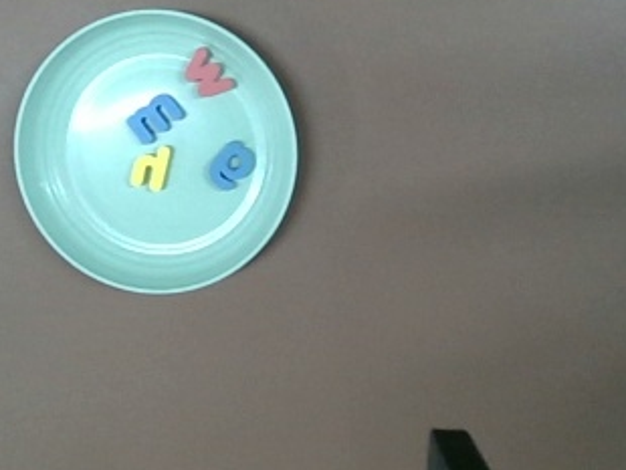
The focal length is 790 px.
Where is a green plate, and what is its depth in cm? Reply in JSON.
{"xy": [132, 111], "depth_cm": 56.7}
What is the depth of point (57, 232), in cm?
56.7
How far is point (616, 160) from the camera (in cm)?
54.9
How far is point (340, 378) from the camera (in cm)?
58.5
